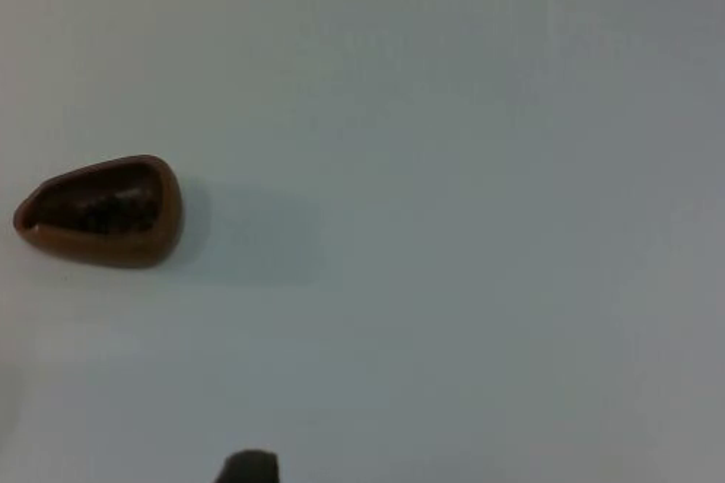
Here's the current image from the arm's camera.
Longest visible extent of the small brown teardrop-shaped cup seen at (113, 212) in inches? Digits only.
3.7
